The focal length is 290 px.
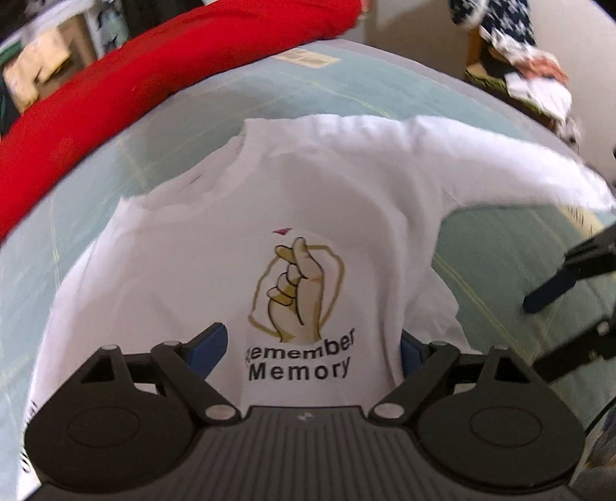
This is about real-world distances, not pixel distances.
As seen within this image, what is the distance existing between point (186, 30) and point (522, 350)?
2.356ft

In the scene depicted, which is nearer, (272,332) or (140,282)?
(272,332)

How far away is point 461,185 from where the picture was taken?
264mm

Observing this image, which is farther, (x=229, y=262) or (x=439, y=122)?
(x=439, y=122)

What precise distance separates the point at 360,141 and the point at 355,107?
0.318 feet

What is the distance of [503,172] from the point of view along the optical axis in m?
0.278

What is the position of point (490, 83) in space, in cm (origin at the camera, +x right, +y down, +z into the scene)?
(60.9, -58.7, 66.1)

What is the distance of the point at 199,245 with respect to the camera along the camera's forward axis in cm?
24.2

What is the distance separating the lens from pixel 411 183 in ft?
0.866

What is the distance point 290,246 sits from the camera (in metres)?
0.232

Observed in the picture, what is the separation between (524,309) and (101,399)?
0.278 metres

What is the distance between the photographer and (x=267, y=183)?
27.3 centimetres

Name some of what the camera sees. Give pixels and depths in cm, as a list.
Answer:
- pale green checked sheet (501, 251): 22.3 cm
- white T-shirt (308, 185): 26.7 cm
- red garment (116, 93): 34.7 cm

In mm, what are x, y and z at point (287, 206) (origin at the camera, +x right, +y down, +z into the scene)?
(-16, -50, 255)

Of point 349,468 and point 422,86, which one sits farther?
point 422,86

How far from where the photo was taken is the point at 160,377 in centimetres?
8.1

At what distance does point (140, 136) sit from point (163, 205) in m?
0.203

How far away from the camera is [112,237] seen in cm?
25.8
